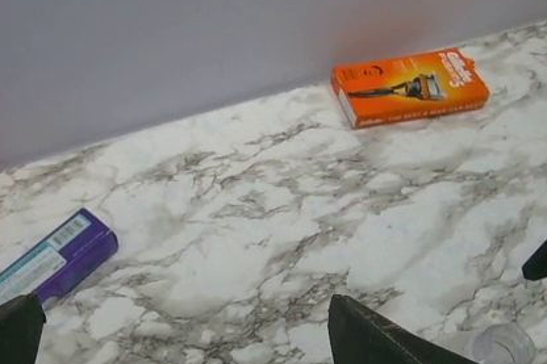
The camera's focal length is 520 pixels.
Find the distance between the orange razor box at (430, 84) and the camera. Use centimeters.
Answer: 66.5 cm.
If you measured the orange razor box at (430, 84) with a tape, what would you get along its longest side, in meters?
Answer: Around 0.185 m, longest side.
